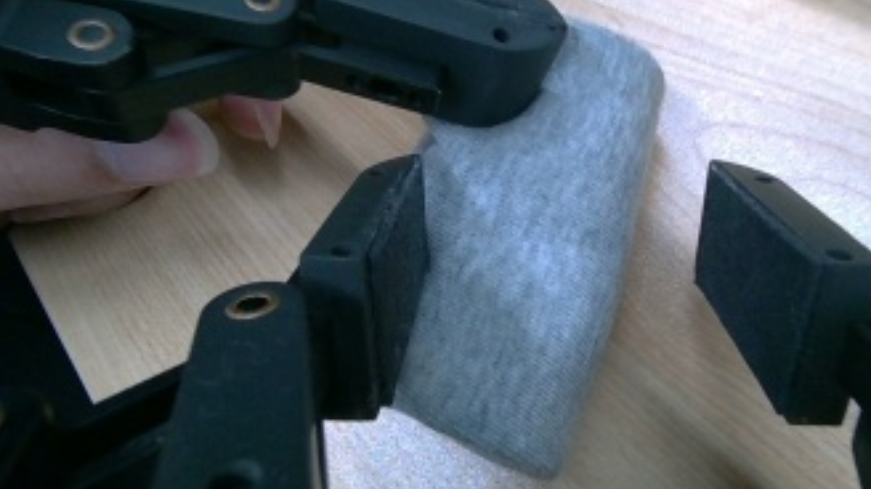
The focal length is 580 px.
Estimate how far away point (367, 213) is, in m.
0.075
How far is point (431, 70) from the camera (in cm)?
9.7
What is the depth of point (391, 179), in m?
0.085
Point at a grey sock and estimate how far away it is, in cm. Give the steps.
Location: (535, 179)
Edges: (473, 448), (553, 68)
Apparent size = √((553 - 473)² + (448 - 68)²) = 388 px
Physical size ≈ 5.9 cm
Depth = focal length × physical size / apparent size = 580 × 5.9 / 388 = 8.8 cm
